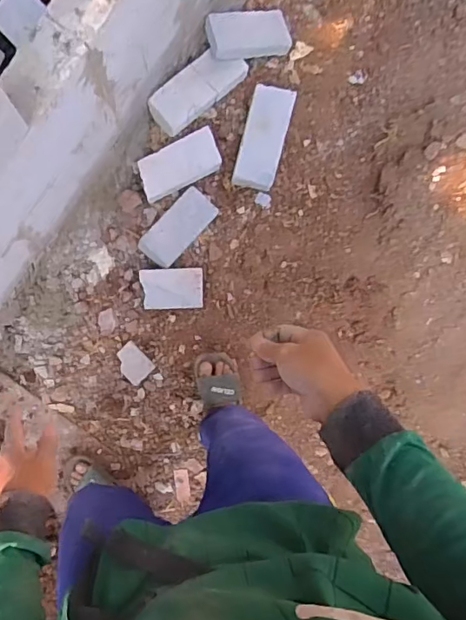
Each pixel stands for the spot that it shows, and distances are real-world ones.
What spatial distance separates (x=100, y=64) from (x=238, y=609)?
37.47 inches

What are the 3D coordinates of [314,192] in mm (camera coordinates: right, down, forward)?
(186, -288, 1392)

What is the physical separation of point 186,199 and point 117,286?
0.292 m

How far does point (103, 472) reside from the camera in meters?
1.323

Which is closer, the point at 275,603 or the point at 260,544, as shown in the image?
the point at 275,603

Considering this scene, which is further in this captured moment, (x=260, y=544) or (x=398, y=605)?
(x=260, y=544)

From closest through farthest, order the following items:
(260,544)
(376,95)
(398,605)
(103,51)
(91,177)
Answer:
(398,605), (260,544), (103,51), (91,177), (376,95)

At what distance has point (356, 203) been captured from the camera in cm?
135.4

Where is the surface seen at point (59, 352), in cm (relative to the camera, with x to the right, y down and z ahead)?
(-49.2, 12.4, 134.5)

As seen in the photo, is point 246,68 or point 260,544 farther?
point 246,68

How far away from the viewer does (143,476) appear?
1352mm

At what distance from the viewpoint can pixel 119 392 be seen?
135.2cm

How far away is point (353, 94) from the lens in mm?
1405

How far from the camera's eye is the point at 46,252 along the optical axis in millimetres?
1280

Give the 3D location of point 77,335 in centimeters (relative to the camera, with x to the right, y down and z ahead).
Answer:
(-43.9, 7.5, 135.1)

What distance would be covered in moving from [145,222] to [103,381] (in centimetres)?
45.0

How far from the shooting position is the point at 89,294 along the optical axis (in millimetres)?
1357

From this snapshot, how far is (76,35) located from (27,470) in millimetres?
739

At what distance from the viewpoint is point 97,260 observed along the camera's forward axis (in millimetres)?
1358

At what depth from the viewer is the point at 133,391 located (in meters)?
1.349

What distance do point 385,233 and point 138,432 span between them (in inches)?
31.29

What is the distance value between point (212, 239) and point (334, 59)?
1.724 ft

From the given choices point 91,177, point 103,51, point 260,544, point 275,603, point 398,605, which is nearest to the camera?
point 275,603
